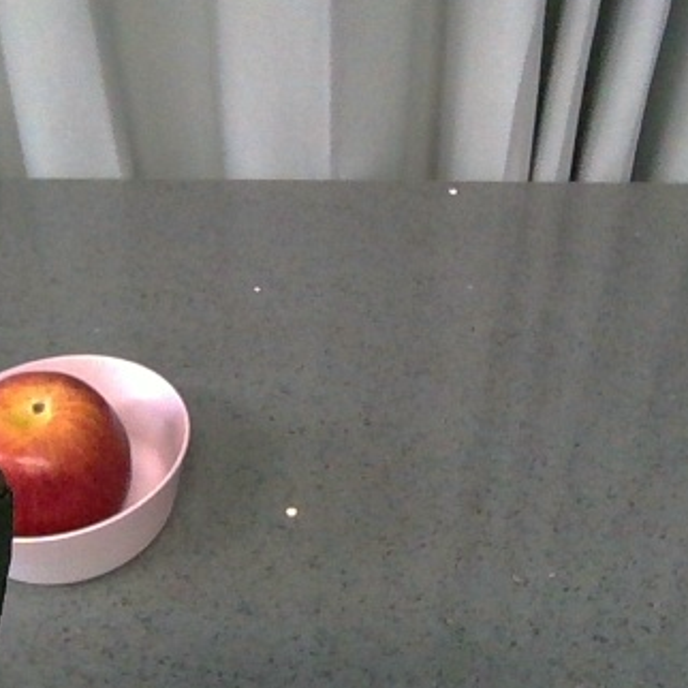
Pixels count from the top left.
In order to align with the apple at (39, 426), should the arm translate left or right?

left

Find the distance between the apple at (39, 426) and the camera.

roughly 14.0 inches

Robot, how far are your fingertips from the bowl at (148, 404)?

roughly 13.0 inches

